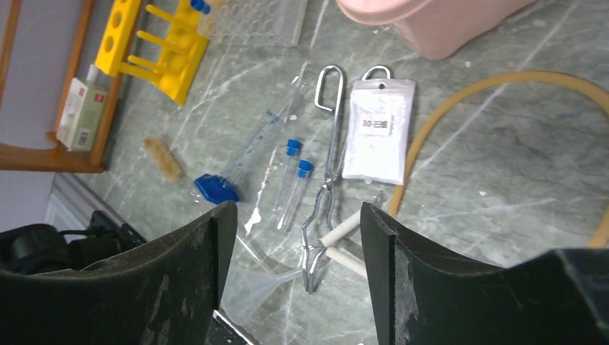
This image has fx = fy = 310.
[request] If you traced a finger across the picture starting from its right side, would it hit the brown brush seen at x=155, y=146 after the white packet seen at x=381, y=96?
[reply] yes
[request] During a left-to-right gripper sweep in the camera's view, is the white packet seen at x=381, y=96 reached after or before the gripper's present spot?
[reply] after
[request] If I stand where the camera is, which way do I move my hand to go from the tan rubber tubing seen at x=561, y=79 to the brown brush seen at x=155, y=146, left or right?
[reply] left
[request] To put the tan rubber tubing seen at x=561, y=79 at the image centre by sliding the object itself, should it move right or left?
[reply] left
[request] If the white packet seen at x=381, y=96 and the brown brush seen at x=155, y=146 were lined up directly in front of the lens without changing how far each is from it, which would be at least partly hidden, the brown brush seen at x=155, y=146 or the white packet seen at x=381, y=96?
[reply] the brown brush
